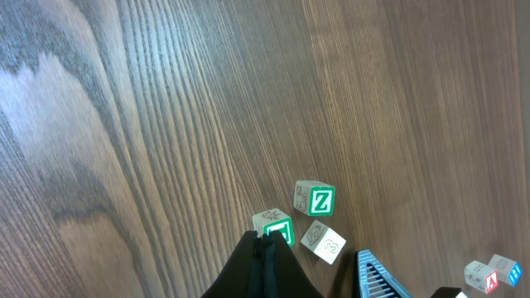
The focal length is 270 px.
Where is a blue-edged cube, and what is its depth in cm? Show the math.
Position in the image: (508, 268)
Edges: (500, 279), (509, 260)
Span in pixels = sqrt((509 - 500)^2 + (279 - 260)^2) = 21 px
Actual span ≈ 3.5 cm
Distance = focal length * actual span / span in pixels = 270 * 3.5 / 21 = 45.0 cm
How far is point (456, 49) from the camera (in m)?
0.372
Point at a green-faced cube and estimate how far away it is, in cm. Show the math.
Position in the image: (271, 220)
Edges: (252, 217), (293, 230)
Span in pixels = sqrt((293 - 252)^2 + (230 - 217)^2) = 43 px
Actual span ≈ 4.3 cm
Distance = focal length * actual span / span in pixels = 270 * 4.3 / 43 = 27.0 cm
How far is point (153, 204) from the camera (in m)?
0.238
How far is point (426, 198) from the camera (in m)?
0.373
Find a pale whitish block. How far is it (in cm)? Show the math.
Position in the image: (325, 242)
Edges: (307, 231), (338, 252)
Span in pixels = sqrt((338 - 307)^2 + (252 - 231)^2) = 37 px
Actual span ≈ 3.9 cm
Distance = focal length * actual span / span in pixels = 270 * 3.9 / 37 = 28.5 cm
